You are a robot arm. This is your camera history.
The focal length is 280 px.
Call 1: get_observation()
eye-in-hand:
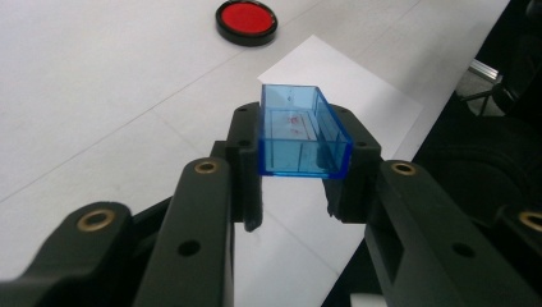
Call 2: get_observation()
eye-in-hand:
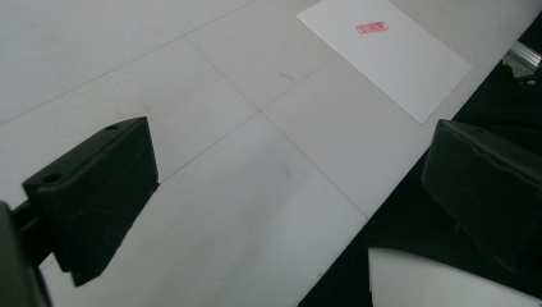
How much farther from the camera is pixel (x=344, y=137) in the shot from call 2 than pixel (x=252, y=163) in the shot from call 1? 12.5 cm
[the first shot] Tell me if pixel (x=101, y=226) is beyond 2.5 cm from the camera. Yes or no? yes
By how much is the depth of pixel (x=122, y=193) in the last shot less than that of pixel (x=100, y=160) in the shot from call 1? 13.4 cm
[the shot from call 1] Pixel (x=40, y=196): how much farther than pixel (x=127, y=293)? 12.8 cm
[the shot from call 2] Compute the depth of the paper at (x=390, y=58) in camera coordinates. 25.3 cm
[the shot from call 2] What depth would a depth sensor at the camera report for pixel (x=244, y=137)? 19.4 cm
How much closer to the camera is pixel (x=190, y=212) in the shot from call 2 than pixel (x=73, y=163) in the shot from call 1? 3.4 cm
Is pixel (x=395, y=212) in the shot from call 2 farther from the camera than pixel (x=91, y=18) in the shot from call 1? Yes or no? no
